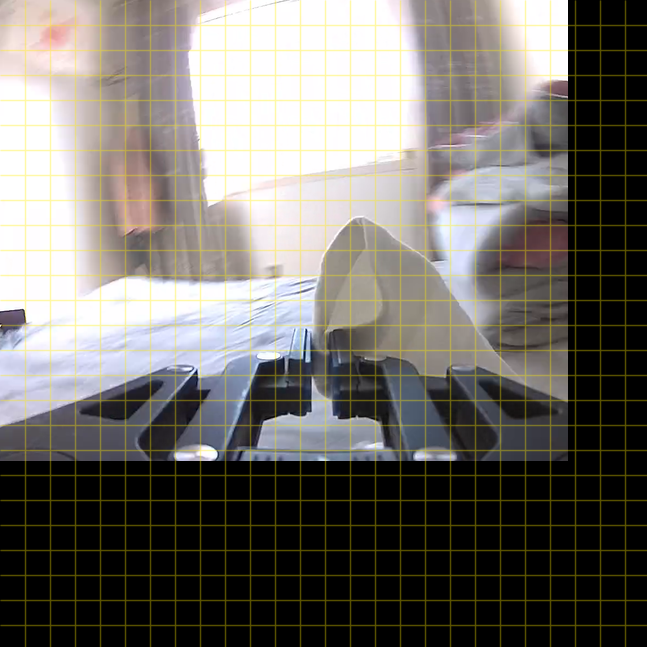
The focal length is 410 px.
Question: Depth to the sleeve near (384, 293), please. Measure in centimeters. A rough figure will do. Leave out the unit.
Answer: 16

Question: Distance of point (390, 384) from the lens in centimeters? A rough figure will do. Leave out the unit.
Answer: 8

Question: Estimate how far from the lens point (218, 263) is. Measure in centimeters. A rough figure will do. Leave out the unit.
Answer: 273

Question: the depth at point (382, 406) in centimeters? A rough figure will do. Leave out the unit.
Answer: 9

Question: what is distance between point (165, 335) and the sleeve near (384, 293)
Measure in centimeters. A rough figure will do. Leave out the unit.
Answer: 97

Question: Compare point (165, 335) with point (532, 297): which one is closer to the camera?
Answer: point (532, 297)

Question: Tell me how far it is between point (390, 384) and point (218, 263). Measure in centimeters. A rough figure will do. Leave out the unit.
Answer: 270

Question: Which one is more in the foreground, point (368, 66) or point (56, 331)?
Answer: point (56, 331)

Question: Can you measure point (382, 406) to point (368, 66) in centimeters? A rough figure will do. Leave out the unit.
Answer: 286

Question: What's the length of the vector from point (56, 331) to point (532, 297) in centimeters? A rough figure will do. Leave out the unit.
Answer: 130

